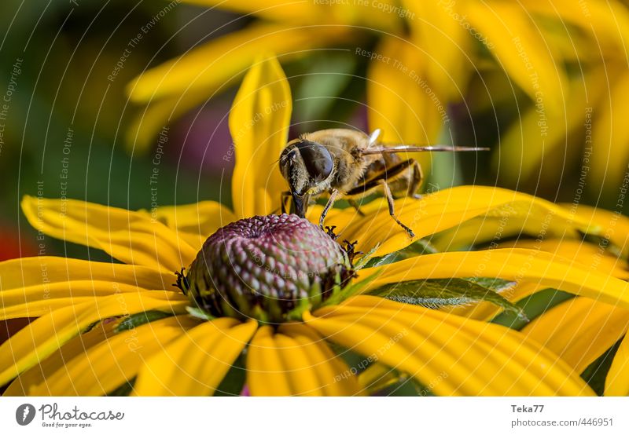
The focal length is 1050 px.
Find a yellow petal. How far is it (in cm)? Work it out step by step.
Location: (446, 350)
Opposite edges: (304, 315), (590, 390)
Size in the image = √((590 − 304)² + (390 − 315)²) = 296 px
Real size ≈ 2.7 cm
Depth = focal length × real size / size in the image = 1050 × 2.7 / 296 = 9.6 cm
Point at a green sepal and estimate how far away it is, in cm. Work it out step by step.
Location: (444, 294)
Opposite edges: (372, 290), (523, 311)
Size in the image = √((523 − 372)² + (311 − 290)²) = 152 px
Real size ≈ 1.4 cm
Depth = focal length × real size / size in the image = 1050 × 1.4 / 152 = 9.7 cm
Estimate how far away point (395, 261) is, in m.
0.103
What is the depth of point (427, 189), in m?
0.115
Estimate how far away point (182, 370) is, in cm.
9.3
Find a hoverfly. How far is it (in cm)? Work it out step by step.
Location: (350, 169)
Opposite edges: (281, 169), (487, 149)
Size in the image = √((487 − 281)² + (169 − 149)²) = 207 px
Real size ≈ 2.1 cm
Depth = focal length × real size / size in the image = 1050 × 2.1 / 207 = 10.7 cm
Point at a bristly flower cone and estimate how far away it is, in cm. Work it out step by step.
Location: (266, 269)
Opposite edges: (182, 280), (348, 258)
Size in the image = √((348 − 182)² + (280 − 258)²) = 167 px
Real size ≈ 1.5 cm
Depth = focal length × real size / size in the image = 1050 × 1.5 / 167 = 9.4 cm
